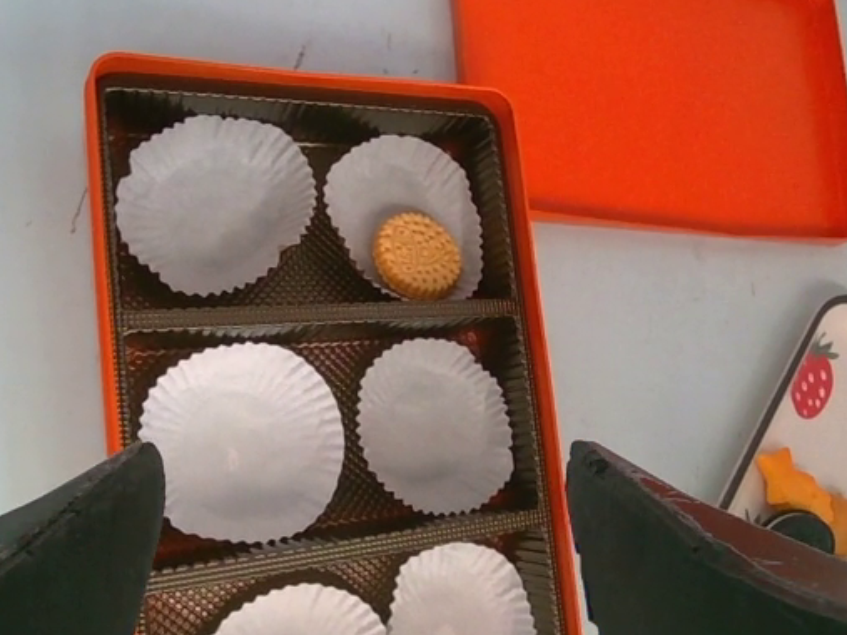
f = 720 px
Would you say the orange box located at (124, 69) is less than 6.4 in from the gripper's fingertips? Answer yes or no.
no

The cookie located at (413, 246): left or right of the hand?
right

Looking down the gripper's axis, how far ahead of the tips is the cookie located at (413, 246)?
8.0 in

